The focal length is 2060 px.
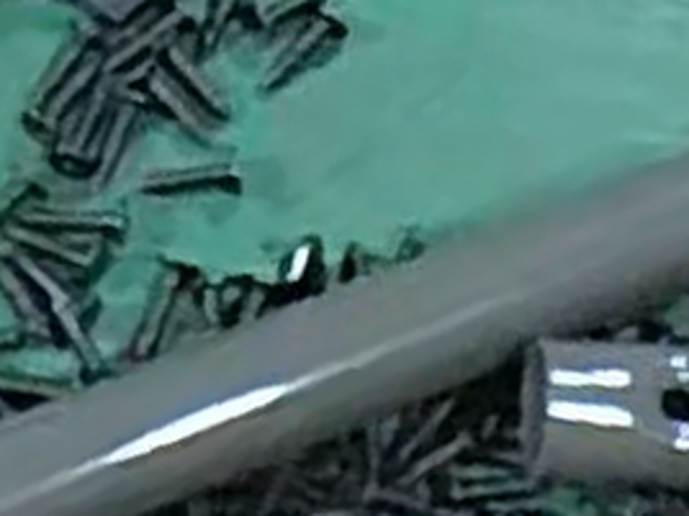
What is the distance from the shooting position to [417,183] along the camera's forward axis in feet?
1.031

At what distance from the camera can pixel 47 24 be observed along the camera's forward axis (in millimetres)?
316

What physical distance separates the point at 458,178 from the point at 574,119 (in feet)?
0.069

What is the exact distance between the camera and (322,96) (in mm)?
318

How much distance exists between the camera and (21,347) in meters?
0.300

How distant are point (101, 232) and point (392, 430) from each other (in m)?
0.052

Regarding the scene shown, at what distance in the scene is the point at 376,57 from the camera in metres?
0.321

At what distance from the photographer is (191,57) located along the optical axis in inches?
12.41

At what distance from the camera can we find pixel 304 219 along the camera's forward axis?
0.310 meters

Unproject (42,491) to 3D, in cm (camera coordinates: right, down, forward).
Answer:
(-4.1, 3.2, 28.2)

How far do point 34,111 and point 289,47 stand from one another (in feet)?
0.135

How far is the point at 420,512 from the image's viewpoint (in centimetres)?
29.5

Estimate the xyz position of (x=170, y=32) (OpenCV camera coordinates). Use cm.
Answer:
(-2.7, -3.5, 31.5)

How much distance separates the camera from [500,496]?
0.297 m

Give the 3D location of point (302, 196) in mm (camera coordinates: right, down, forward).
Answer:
(-6, -9, 311)
